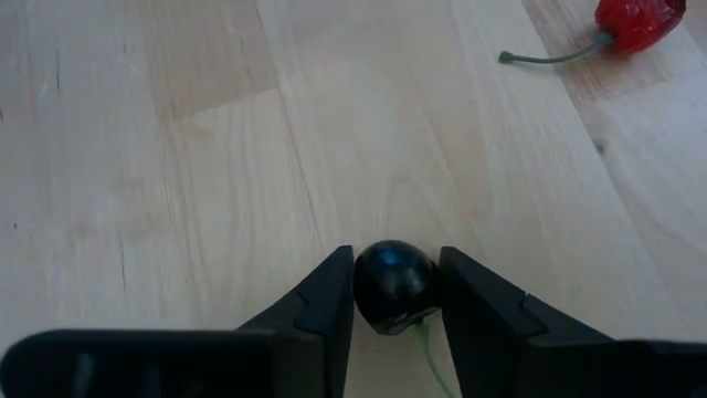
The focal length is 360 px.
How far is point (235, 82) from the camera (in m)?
0.13
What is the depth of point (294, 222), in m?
0.12
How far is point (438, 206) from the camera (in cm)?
11.4
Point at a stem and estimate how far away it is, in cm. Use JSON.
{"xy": [563, 59], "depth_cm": 12.2}
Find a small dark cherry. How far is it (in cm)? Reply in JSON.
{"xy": [394, 284], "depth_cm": 8.8}
